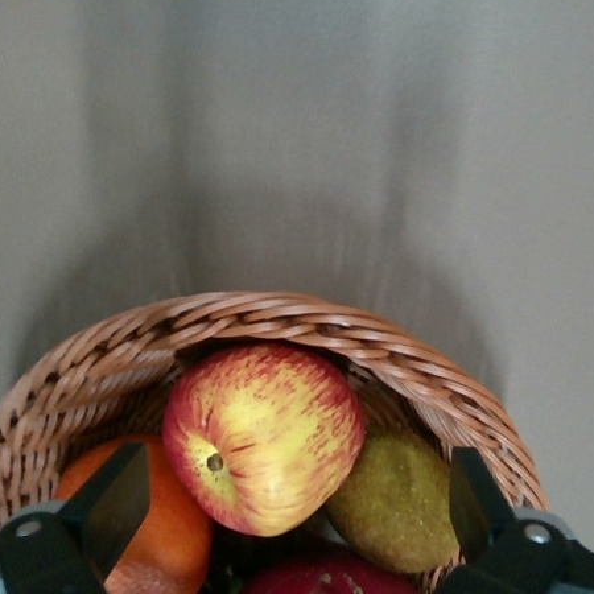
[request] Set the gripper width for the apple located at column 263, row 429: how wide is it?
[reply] 6.9 cm
